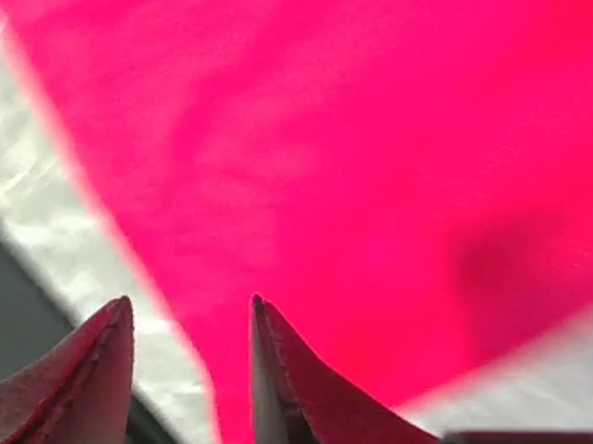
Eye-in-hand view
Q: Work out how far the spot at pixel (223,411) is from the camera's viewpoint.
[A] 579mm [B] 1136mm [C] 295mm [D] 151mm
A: [C]
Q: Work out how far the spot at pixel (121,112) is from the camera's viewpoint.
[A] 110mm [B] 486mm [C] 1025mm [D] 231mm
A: [D]
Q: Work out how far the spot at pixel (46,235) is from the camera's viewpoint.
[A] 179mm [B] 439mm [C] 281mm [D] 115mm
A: [C]
